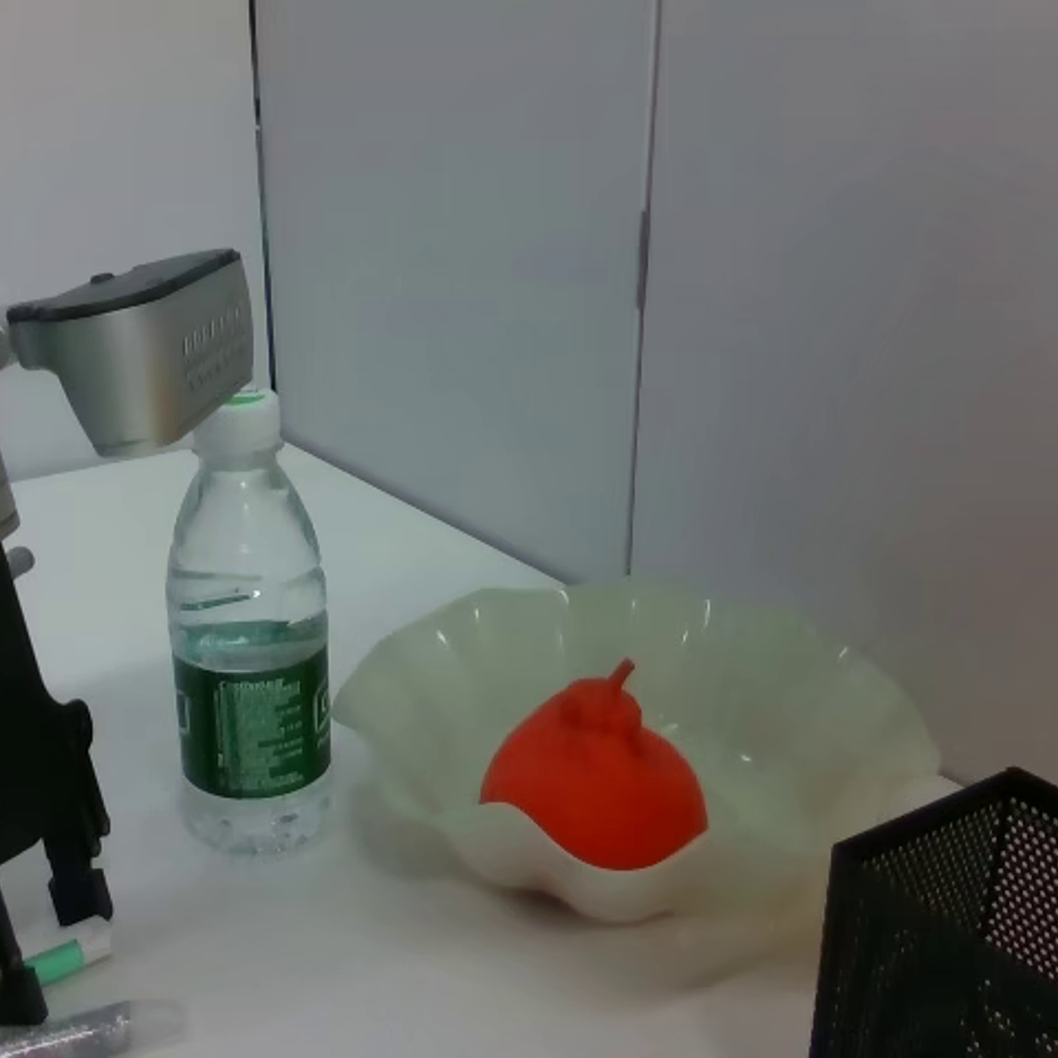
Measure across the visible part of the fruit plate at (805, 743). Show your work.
Physical size ≈ 20.4 cm
Edge pixels: (372, 767), (926, 732)
Size in the image = √((926 - 372)² + (767 - 732)²) = 555 px
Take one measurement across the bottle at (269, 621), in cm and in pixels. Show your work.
Physical size ≈ 5.7 cm
Edge pixels: (171, 625), (325, 620)
Size in the image = √((325 - 171)² + (625 - 620)²) = 154 px
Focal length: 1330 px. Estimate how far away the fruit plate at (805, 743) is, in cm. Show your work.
Depth = focal length · physical size / size in the image = 1330 · 20.4 / 555 = 48.9 cm
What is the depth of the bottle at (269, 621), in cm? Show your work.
Depth = focal length · physical size / size in the image = 1330 · 5.7 / 154 = 49.2 cm
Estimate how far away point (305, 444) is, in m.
1.016
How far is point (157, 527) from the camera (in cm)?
85.6
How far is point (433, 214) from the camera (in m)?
0.801
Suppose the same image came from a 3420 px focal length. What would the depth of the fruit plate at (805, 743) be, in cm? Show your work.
Depth = focal length · physical size / size in the image = 3420 · 20.4 / 555 = 125.7 cm
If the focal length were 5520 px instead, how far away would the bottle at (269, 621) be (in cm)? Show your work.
Depth = focal length · physical size / size in the image = 5520 · 5.7 / 154 = 204.3 cm
